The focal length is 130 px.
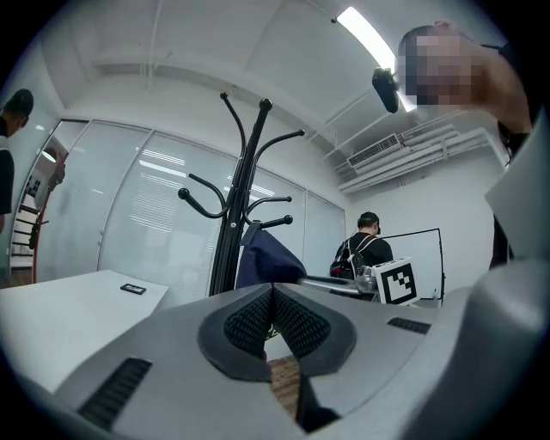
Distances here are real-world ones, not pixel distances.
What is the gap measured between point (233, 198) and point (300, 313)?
263mm

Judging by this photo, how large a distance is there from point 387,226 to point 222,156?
2.541 metres

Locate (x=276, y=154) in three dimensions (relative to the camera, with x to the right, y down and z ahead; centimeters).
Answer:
(3.1, -93.5, 170.6)

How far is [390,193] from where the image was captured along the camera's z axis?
5.693ft

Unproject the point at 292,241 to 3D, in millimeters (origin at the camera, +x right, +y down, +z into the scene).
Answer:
(232, 267, 1603)

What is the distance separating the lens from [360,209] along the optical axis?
2161mm

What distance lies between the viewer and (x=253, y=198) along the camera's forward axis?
4.707ft

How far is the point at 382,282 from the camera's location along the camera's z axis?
0.131 metres

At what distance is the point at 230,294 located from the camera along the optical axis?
83 mm

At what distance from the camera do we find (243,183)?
265 millimetres

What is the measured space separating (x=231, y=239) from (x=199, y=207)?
0.091 m

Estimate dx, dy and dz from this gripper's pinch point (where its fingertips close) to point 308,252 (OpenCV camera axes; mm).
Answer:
(466, 377, 1597)

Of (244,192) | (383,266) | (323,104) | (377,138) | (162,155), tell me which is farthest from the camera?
(377,138)

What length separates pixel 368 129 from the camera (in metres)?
1.592

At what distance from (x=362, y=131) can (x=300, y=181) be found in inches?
46.72

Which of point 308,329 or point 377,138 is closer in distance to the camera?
point 308,329

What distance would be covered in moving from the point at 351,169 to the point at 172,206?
115.08 inches

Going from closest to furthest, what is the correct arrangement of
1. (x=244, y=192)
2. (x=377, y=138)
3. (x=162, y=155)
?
(x=244, y=192), (x=162, y=155), (x=377, y=138)

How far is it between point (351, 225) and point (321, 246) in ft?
2.894

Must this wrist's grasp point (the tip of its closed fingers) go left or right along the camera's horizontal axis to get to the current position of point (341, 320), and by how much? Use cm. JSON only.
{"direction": "right", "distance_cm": 2.6}

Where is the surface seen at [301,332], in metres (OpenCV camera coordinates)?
(0.018, 0.073, 0.069)

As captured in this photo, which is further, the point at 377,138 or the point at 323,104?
the point at 377,138

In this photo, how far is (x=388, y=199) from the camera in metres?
1.756

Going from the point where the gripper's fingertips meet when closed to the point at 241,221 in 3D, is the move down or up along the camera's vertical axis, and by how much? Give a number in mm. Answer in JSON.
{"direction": "up", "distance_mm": 52}

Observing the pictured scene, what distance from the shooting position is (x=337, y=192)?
89.41 inches

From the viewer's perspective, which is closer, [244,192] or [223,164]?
[244,192]

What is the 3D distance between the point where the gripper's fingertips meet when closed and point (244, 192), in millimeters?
221
